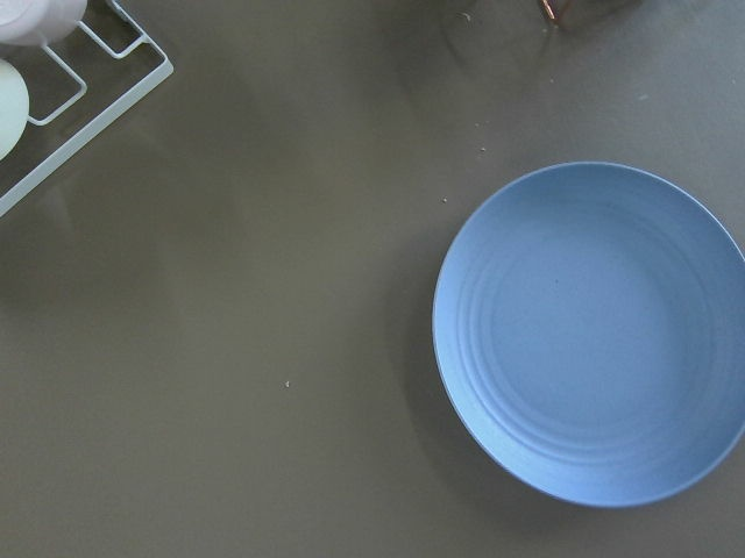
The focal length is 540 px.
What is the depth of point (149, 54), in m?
0.40
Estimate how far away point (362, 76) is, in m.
0.41
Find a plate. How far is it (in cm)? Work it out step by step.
Pixel: (588, 319)
Opposite edges: (589, 163), (589, 505)
Size in pixels = 505 − 163 = 342 px
Actual size ≈ 22.8 cm
Depth = focal length × actual size ÷ size in pixels = 540 × 22.8 ÷ 342 = 36.0 cm
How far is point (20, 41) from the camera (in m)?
0.28
